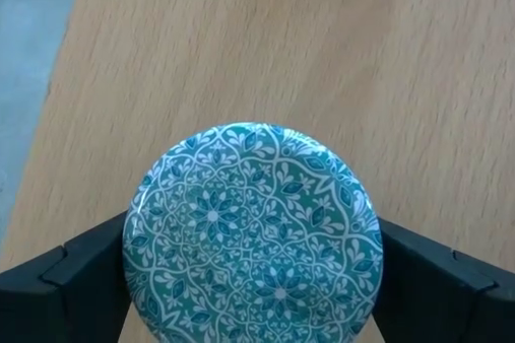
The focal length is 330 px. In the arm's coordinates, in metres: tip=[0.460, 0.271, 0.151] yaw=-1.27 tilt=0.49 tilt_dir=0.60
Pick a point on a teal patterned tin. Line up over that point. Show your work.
Teal patterned tin: pixel (253, 235)
Spot straight below the gripper: (243, 220)
Gap right in the picture ~ 0.005 m
Gap up in the picture ~ -0.001 m
Picture right, in the arm's axes = (cos(yaw), sin(yaw)) = (cos(-1.27), sin(-1.27)) = (0.296, -0.955)
Picture up, in the arm's axes = (-sin(yaw), cos(yaw)) = (0.955, 0.296)
Move = gap right * picture right + gap up * picture up = 0.005 * (0.296, -0.955) + (-0.001) * (0.955, 0.296) = (0.001, -0.005) m
Target = tip + move = (0.460, 0.271) + (0.001, -0.005) = (0.461, 0.266) m
Distance to move = sqrt(0.001**2 + (-0.005)**2) = 0.005 m
Lined up before moving (within 0.02 m)? 0.005 < 0.02, so yes
